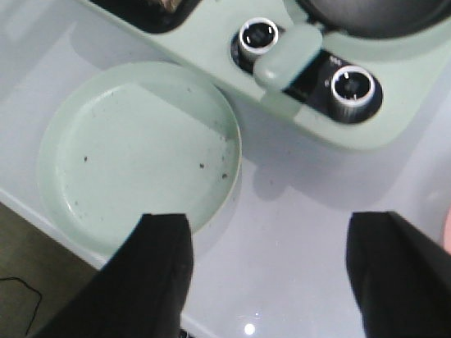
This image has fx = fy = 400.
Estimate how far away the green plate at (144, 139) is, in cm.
36.3
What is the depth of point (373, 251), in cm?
9.5
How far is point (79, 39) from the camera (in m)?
0.428
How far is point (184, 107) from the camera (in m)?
0.389
